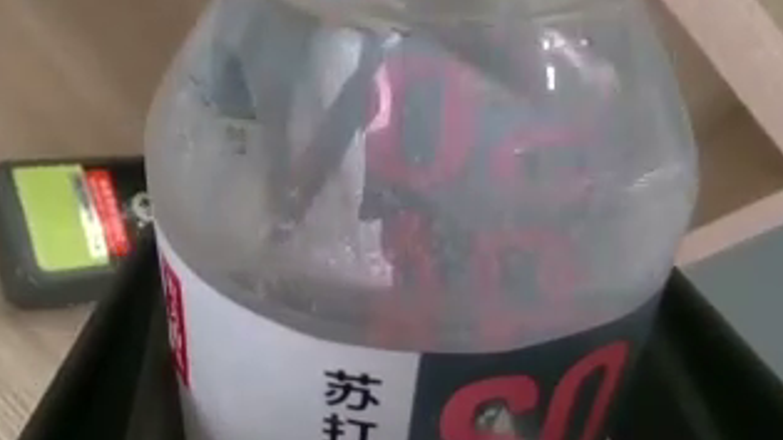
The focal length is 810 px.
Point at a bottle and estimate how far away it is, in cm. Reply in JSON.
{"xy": [423, 155], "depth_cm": 7.2}
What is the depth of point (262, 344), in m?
0.081
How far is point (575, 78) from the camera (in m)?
0.074
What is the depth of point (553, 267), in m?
0.076
